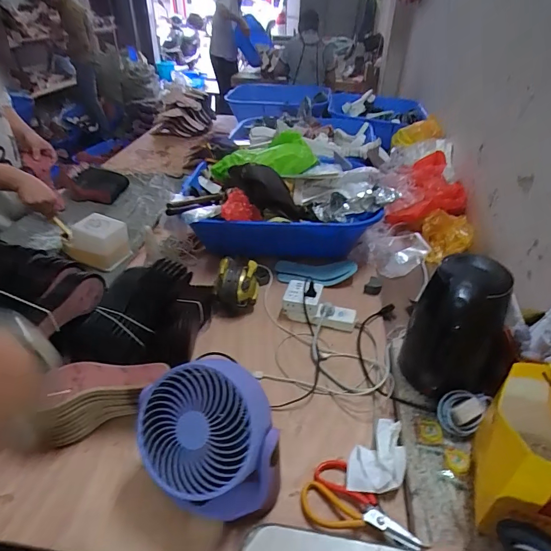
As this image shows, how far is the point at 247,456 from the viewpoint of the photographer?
0.49 meters

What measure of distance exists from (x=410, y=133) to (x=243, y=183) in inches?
40.80

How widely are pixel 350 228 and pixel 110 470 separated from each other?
748 mm

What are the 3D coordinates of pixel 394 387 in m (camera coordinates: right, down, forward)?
(0.230, 0.216, 0.738)

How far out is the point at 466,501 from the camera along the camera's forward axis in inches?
22.46

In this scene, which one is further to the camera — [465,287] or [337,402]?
[337,402]

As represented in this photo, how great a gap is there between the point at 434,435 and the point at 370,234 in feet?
2.51

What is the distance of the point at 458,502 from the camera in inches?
22.43

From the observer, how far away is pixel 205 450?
505mm

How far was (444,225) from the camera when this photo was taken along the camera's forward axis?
47.15 inches

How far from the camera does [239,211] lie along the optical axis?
97.8cm

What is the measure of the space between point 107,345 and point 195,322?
0.637 ft

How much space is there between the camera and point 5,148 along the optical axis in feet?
3.80

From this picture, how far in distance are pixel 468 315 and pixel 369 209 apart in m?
0.51

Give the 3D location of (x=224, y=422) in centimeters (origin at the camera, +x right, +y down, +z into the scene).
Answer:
(-6.7, 19.5, 50.7)

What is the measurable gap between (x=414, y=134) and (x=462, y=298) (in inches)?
54.04

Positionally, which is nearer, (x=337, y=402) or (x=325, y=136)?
(x=337, y=402)

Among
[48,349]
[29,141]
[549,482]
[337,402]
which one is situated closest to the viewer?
[48,349]

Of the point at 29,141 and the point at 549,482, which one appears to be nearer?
the point at 549,482

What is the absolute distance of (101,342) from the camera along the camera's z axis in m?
0.78

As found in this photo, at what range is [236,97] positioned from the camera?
1.98m

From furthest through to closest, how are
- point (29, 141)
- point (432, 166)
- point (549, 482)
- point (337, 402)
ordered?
point (432, 166)
point (29, 141)
point (337, 402)
point (549, 482)

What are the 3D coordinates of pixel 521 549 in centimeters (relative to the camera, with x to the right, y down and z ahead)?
(28.2, 31.3, 43.7)
